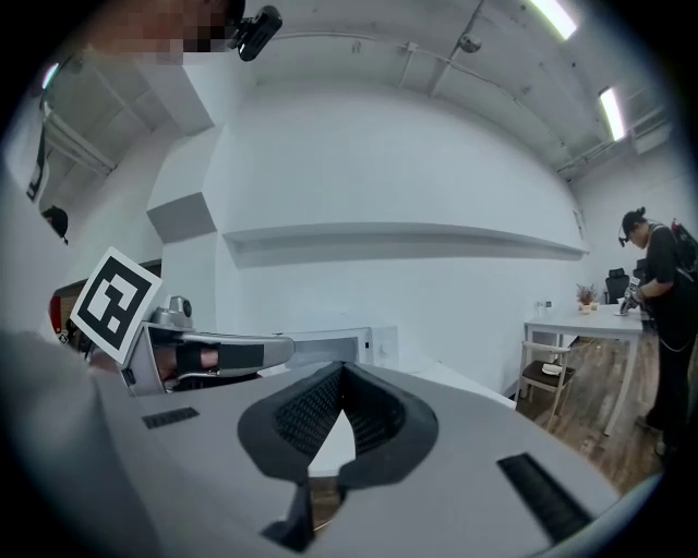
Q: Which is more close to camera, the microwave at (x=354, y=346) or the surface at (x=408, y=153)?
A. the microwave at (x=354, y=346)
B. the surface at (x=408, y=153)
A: A
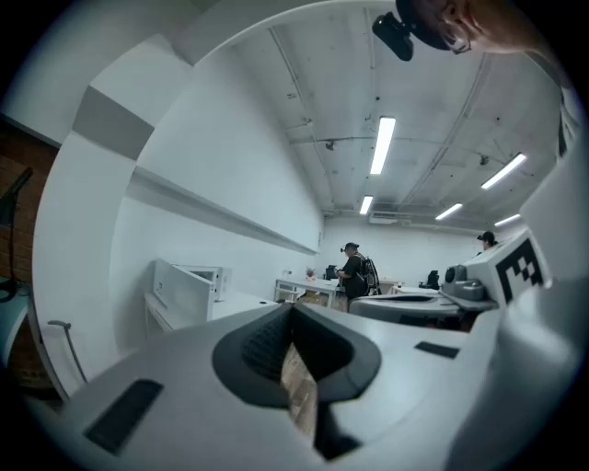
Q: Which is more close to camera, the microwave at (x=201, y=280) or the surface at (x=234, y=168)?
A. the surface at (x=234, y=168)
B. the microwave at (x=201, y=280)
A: B
